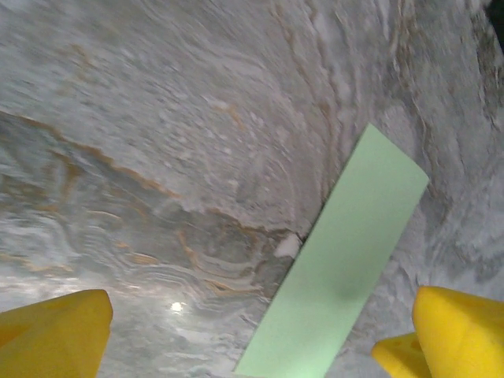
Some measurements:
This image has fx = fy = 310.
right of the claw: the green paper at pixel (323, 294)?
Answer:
yes
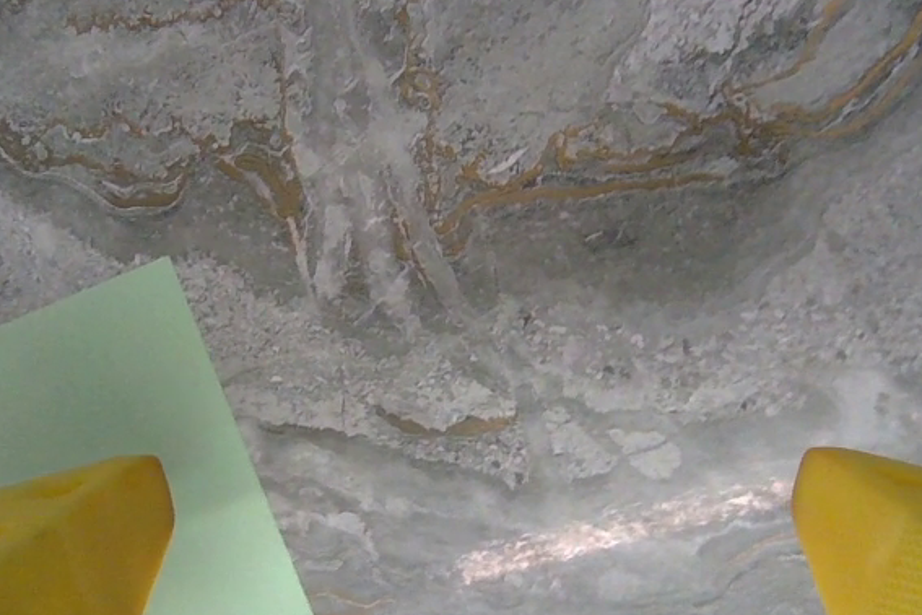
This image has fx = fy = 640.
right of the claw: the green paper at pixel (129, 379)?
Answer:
no
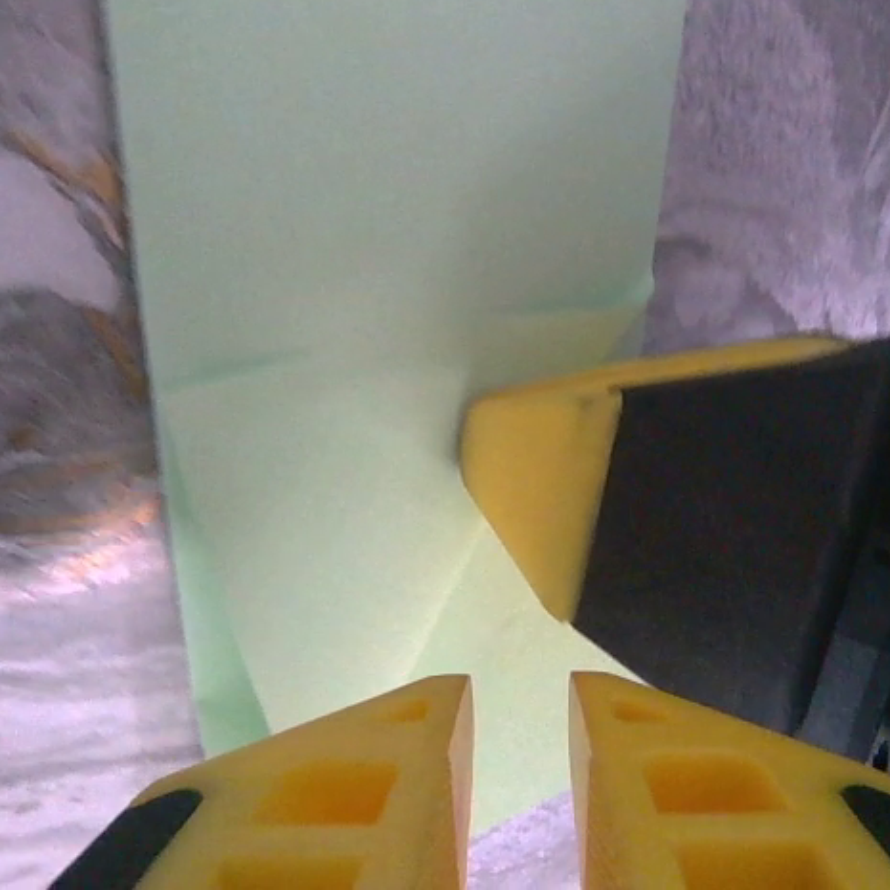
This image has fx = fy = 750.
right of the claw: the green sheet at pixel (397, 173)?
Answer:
no
